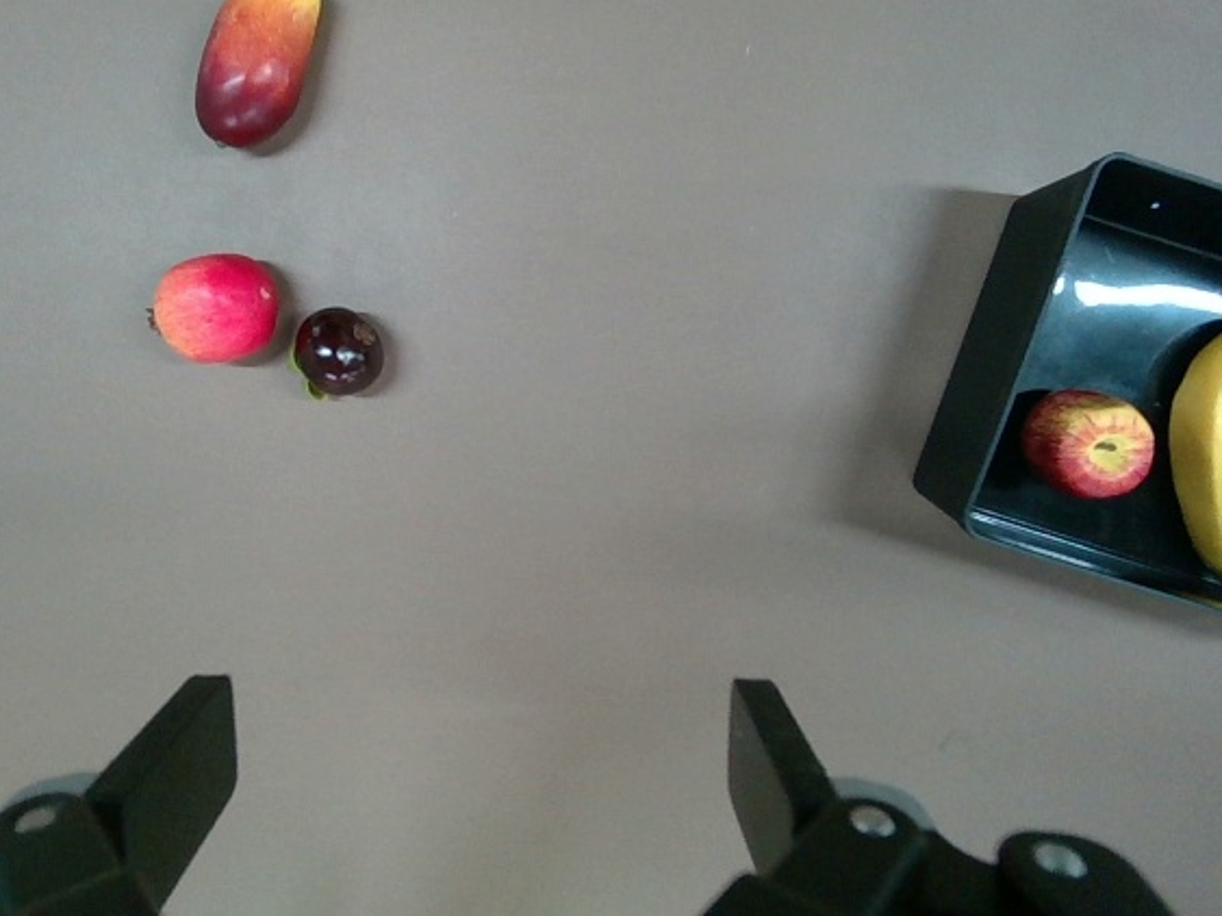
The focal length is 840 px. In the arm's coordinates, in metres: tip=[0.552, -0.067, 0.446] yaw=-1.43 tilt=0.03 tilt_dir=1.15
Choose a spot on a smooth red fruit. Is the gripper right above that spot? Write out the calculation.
Smooth red fruit: pixel (215, 307)
Spot straight below the gripper: (538, 445)
Offset right in the picture ≈ -0.206 m
Offset up in the picture ≈ 0.101 m
Picture right, in the arm's axes = (cos(yaw), sin(yaw)) = (cos(-1.43), sin(-1.43)) = (0.140, -0.990)
Picture up, in the arm's axes = (-sin(yaw), cos(yaw)) = (0.990, 0.140)
Move = offset right * picture right + offset up * picture up = -0.206 * (0.140, -0.990) + 0.101 * (0.990, 0.140) = (0.071, 0.218) m
New position = tip + move = (0.552, -0.067) + (0.071, 0.218) = (0.623, 0.151) m
Length of the move = sqrt(0.071^2 + 0.218^2) = 0.229 m
Lined up (within 0.02 m)? 0.229 >= 0.02, so no
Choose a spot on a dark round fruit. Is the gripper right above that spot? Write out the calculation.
Dark round fruit: pixel (337, 350)
Spot straight below the gripper: (538, 445)
Offset right in the picture ≈ -0.131 m
Offset up in the picture ≈ 0.072 m
Picture right, in the arm's axes = (cos(yaw), sin(yaw)) = (cos(-1.43), sin(-1.43)) = (0.140, -0.990)
Picture up, in the arm's axes = (-sin(yaw), cos(yaw)) = (0.990, 0.140)
Move = offset right * picture right + offset up * picture up = -0.131 * (0.140, -0.990) + 0.072 * (0.990, 0.140) = (0.053, 0.140) m
New position = tip + move = (0.552, -0.067) + (0.053, 0.140) = (0.605, 0.073) m
Length of the move = sqrt(0.053^2 + 0.140^2) = 0.150 m
Lined up (within 0.02 m)? 0.150 >= 0.02, so no
